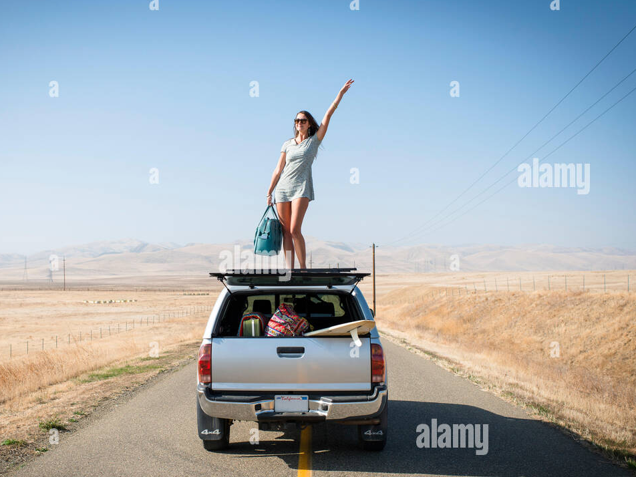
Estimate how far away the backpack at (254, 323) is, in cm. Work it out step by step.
Edges: (239, 324), (265, 324)
True size ≈ 30.5 cm
Size in the image = 265 - 239 = 26 px
Focal length ≈ 510 px
Depth = focal length * true size / size in the image = 510 * 30.5 / 26 = 598.3 cm
